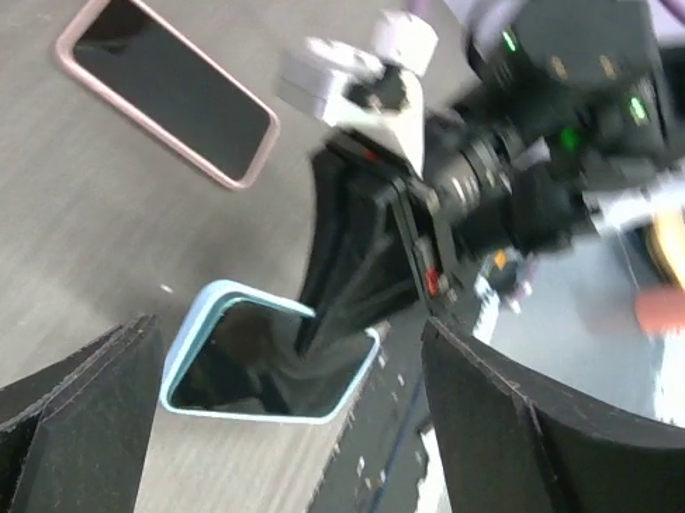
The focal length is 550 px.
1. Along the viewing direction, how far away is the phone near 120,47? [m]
Approx. 0.398 metres.
